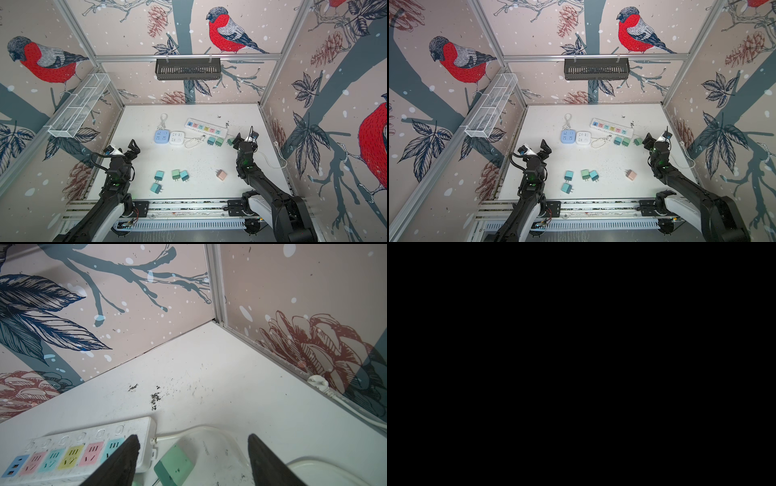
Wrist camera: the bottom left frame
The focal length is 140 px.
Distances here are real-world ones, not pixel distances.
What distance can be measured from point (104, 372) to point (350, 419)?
0.650 m

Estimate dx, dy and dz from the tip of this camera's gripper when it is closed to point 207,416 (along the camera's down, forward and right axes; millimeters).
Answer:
(47, 169, 29)

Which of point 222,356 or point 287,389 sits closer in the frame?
point 287,389

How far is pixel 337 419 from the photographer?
8.15 inches

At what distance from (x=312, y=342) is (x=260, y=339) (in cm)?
15.2

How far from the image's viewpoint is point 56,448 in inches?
10.41

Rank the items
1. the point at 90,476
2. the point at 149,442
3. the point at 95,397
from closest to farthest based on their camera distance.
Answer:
the point at 90,476
the point at 149,442
the point at 95,397

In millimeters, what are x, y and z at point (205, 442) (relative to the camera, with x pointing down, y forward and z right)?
(127, 230, 21)

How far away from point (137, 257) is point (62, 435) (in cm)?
45.7

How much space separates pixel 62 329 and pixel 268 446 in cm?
58.9

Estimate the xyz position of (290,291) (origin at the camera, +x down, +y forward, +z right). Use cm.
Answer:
(-13.1, 26.7, 19.1)

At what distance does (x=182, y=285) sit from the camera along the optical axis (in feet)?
1.556

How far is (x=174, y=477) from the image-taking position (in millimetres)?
185

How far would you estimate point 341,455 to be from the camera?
7.00 inches

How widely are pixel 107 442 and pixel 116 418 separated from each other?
7.7cm

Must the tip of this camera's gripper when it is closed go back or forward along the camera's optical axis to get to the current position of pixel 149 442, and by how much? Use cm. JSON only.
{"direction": "forward", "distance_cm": 13.9}

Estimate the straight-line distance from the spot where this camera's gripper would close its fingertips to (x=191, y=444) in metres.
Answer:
0.162

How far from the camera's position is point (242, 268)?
356mm

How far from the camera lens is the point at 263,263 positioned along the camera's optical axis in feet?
0.965

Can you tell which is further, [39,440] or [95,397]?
[95,397]

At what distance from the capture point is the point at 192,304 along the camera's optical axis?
51.8cm

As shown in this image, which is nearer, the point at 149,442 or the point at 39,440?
the point at 149,442

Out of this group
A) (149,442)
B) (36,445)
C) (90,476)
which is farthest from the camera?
(36,445)

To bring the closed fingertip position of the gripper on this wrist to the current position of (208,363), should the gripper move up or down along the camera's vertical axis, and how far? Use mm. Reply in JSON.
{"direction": "up", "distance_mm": 47}

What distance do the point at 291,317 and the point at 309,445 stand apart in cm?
22.8

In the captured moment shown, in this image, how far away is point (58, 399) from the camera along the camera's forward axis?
43.0 centimetres

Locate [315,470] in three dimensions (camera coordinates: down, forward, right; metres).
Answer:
(0.130, 0.175, 0.158)
